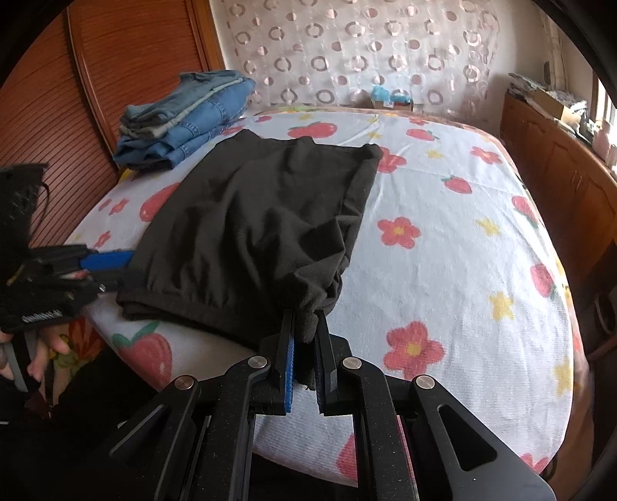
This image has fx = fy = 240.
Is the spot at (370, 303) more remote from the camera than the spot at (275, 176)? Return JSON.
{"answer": false}

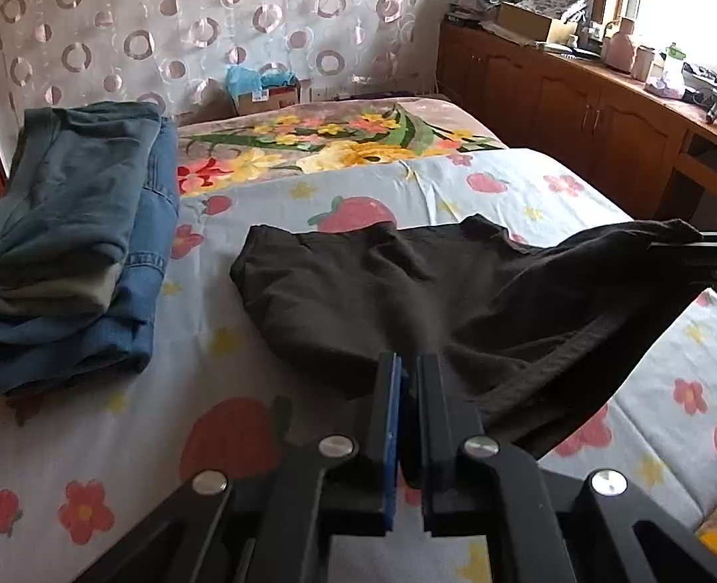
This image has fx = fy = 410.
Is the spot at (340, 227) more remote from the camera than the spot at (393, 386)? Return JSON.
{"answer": true}

